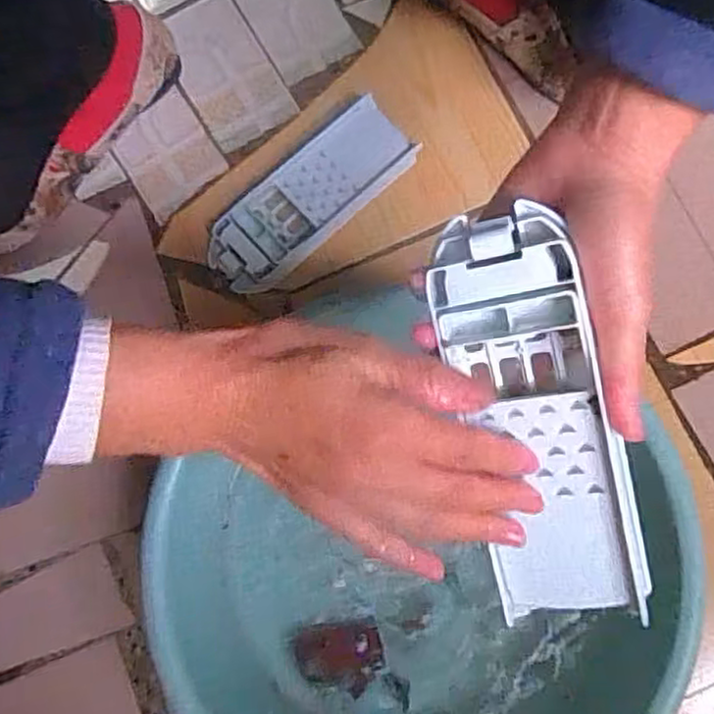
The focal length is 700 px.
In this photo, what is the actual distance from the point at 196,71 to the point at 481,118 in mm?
250

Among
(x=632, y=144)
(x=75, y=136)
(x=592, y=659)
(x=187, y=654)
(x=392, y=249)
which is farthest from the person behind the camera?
(x=392, y=249)

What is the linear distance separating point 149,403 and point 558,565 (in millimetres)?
200

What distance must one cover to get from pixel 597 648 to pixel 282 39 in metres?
0.546

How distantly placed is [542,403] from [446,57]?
0.408 m

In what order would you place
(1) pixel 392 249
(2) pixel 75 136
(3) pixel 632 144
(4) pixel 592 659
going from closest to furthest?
(3) pixel 632 144 → (4) pixel 592 659 → (2) pixel 75 136 → (1) pixel 392 249

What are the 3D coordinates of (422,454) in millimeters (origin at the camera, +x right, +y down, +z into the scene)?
(26, 39, 281)

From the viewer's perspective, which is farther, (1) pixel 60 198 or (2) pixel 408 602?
(1) pixel 60 198

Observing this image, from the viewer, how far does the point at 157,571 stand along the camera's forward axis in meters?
0.427

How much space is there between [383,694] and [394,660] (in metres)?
0.023

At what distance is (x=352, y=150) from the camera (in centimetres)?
58.1

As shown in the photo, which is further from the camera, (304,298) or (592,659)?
(304,298)

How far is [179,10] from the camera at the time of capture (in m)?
0.614

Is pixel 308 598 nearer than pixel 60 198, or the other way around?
pixel 308 598

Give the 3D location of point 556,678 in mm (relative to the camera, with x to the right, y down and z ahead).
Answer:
(134, 216, 471)

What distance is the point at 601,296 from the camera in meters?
0.284

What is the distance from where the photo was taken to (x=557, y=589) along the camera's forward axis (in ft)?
1.094

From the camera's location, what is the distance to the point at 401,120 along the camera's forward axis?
60.4 cm

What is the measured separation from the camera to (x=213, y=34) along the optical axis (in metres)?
0.616

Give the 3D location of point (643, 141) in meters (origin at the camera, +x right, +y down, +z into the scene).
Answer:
(0.114, -0.086, 0.278)

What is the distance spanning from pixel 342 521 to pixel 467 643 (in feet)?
0.807

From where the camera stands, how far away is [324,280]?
1.901ft

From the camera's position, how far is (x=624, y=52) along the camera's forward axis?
264 mm
